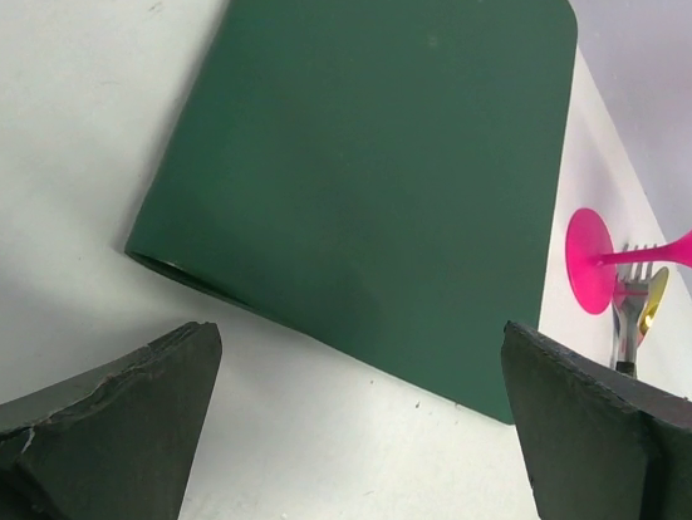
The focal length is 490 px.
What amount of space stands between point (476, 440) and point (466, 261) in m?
0.088

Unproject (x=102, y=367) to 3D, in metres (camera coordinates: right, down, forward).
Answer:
(-0.051, 0.023, 0.104)

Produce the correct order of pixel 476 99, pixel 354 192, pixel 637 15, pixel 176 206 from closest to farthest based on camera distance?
pixel 176 206
pixel 354 192
pixel 476 99
pixel 637 15

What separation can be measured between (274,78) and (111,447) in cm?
13.4

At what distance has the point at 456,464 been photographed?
22.7 cm

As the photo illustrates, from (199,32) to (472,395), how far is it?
0.193 meters

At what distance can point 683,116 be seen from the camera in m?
0.385

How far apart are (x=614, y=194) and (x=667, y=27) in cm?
12.0

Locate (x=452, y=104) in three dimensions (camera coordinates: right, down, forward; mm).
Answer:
(53, -77, 246)

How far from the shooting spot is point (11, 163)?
0.425 ft

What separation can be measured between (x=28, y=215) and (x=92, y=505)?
83mm

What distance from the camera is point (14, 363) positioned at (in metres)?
0.124

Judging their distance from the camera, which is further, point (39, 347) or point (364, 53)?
point (364, 53)

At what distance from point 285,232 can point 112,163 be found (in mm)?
58

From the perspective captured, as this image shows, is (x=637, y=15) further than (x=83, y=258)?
Yes

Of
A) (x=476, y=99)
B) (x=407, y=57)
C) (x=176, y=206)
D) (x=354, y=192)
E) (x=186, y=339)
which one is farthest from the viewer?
(x=476, y=99)

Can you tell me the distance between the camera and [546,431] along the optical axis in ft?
0.362

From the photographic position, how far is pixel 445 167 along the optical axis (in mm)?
238

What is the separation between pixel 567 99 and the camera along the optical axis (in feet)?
1.087

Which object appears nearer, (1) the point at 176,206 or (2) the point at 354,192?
(1) the point at 176,206

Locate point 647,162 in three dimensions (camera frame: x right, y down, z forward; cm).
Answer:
(26.4, -8.5, 42.5)

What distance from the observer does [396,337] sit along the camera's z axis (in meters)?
0.206

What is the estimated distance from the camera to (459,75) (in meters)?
0.252
